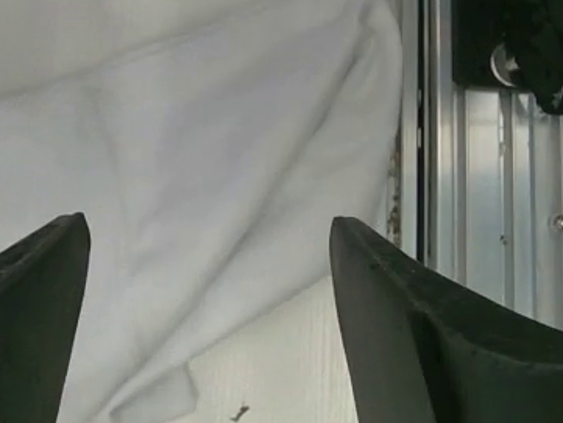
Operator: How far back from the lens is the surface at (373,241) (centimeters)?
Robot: Around 12.9 cm.
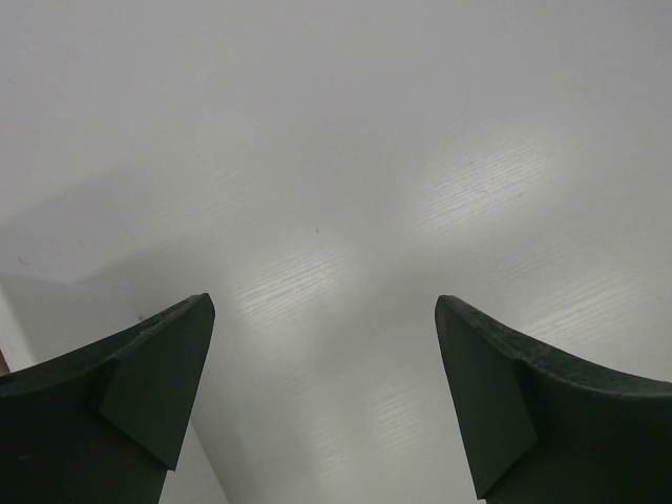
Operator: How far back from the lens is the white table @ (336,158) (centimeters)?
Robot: Around 35.2 cm.
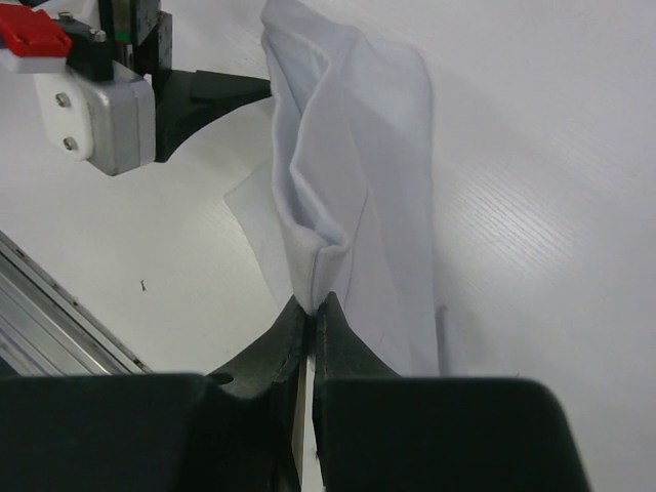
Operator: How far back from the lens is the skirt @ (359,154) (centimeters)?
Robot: Around 33.6 cm.
